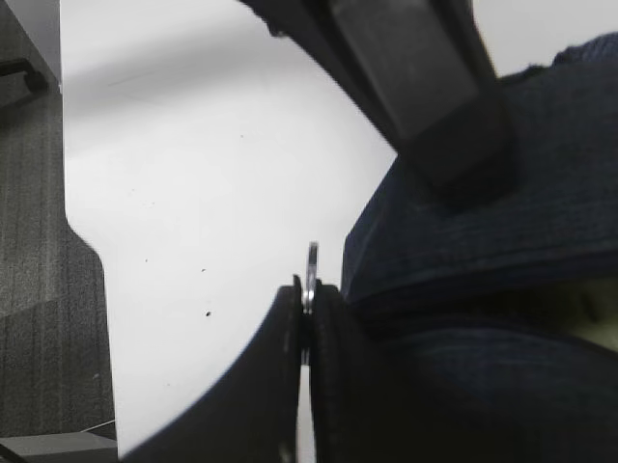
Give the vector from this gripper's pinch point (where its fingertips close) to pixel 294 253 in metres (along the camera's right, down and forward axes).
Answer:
(-0.011, 0.002, 0.209)

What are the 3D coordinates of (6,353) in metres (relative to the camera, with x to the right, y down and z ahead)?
(-0.737, 0.338, 1.153)

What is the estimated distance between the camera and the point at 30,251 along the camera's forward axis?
4.329 feet

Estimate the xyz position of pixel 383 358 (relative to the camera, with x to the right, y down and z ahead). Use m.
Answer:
(0.013, 0.025, 0.083)

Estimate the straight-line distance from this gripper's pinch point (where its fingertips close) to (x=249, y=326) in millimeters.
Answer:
192

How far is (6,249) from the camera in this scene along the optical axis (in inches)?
52.55

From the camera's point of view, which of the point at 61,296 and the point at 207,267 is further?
the point at 61,296

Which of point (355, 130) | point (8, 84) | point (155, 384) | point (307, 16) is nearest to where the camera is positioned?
point (307, 16)

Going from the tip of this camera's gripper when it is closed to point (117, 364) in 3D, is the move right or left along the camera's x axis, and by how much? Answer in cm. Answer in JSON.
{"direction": "left", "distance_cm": 12.0}

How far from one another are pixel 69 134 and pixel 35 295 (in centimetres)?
99.2

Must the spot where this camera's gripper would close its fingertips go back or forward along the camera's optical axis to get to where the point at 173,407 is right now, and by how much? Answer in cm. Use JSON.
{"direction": "forward", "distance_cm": 16.0}

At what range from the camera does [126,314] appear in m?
0.318

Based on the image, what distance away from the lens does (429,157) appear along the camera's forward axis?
95mm

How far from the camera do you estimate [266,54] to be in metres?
0.454

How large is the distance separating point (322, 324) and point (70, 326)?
49.45 inches

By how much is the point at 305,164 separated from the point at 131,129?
163mm

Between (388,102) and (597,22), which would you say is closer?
(388,102)

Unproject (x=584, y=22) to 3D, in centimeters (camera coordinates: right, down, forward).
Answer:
(25.4, -17.8, 44.4)

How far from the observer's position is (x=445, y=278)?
10.4 cm

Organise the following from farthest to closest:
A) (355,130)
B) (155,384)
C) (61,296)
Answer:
1. (61,296)
2. (355,130)
3. (155,384)

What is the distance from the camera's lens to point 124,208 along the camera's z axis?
0.369m

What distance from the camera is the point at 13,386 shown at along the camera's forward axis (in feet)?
3.623

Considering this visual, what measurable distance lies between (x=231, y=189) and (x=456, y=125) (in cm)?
28.9

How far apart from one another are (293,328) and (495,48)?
0.424m

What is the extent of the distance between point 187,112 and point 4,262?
1.169 meters

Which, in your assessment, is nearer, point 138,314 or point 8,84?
point 138,314

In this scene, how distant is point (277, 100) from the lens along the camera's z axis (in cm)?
41.7
